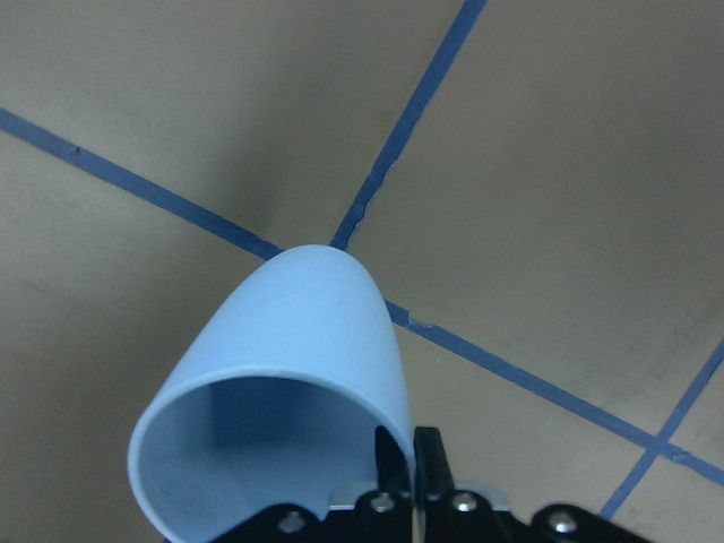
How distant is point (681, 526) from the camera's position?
348mm

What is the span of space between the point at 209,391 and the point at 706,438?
0.315 m

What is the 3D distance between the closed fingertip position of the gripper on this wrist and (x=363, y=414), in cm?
4.0

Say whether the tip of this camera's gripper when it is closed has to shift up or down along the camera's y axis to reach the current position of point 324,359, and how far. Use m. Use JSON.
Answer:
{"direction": "up", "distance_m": 0.036}

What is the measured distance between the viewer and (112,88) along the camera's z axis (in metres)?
0.245

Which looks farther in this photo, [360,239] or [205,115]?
[360,239]

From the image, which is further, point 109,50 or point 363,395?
point 109,50

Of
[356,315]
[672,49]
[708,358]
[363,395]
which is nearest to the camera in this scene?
[363,395]

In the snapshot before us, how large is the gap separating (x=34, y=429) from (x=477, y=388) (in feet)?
0.815

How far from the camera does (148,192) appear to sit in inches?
10.17

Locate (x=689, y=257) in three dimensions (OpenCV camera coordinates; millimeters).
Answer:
(183, -7, 297)

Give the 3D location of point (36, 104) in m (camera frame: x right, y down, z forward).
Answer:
(-0.155, -0.078, 0.244)

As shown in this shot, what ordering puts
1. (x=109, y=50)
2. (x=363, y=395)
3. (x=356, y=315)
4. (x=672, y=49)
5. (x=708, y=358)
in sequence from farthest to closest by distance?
(x=708, y=358), (x=672, y=49), (x=109, y=50), (x=356, y=315), (x=363, y=395)

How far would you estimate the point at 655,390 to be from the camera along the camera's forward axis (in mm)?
318

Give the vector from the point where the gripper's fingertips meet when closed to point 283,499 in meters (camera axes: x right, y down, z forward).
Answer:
(-0.039, 0.015, 0.006)

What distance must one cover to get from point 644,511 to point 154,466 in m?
0.327

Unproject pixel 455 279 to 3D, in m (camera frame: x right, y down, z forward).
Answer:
(0.048, 0.005, 0.287)

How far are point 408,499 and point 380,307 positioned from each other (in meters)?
0.088

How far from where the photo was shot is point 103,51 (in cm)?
24.1

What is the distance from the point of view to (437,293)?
0.288 metres

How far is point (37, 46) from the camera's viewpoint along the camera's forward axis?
0.780 feet

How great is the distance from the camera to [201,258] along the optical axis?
10.63 inches

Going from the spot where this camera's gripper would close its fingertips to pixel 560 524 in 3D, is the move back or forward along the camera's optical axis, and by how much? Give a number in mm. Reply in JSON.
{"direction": "back", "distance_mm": 57}

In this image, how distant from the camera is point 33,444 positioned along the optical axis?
0.288m

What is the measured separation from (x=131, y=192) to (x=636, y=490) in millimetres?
350

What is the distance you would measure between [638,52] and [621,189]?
0.069 meters

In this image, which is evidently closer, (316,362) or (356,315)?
(316,362)
